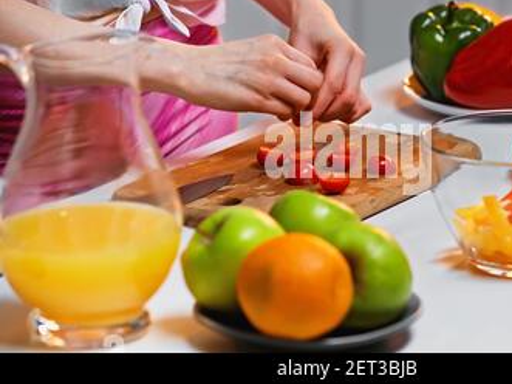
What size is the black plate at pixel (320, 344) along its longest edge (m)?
0.15
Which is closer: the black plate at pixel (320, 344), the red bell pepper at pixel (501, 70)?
black plate
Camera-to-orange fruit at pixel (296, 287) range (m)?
1.41
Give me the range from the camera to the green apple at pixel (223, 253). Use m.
1.45
